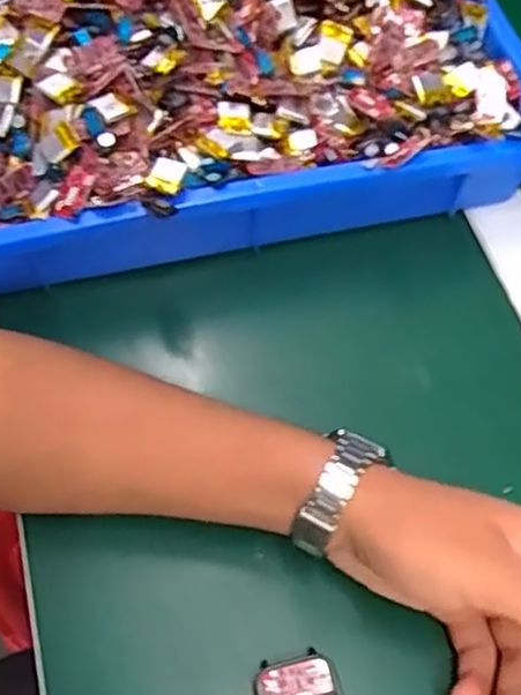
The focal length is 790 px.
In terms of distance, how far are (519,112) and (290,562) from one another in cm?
29.1

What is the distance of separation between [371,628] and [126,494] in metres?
0.133

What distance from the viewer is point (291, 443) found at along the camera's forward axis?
34.5cm

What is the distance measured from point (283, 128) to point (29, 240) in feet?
0.513

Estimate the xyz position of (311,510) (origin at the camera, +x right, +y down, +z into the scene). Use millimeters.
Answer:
(22, 70, 332)

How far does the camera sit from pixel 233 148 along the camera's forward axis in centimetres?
43.5

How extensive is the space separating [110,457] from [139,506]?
2.9 centimetres

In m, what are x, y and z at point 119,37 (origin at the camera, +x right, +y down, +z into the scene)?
(-0.081, -0.177, 0.454)

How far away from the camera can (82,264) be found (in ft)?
1.447

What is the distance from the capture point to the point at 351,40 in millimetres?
491

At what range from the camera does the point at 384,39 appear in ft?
1.581

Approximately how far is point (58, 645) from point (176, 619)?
61 mm

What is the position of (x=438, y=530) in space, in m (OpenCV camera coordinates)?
(0.070, 0.073, 0.312)

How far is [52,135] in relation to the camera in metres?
0.424

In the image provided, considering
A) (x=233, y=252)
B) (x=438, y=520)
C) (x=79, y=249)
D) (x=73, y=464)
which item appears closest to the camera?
(x=438, y=520)

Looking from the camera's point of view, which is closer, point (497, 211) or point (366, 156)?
point (366, 156)

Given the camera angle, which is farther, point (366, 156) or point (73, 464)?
point (366, 156)

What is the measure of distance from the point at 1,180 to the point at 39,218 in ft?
0.145

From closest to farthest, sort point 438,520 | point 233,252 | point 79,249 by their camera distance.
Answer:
1. point 438,520
2. point 79,249
3. point 233,252

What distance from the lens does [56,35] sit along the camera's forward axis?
45.3 centimetres

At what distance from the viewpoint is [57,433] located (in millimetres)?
353

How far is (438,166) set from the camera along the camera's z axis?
17.28 inches
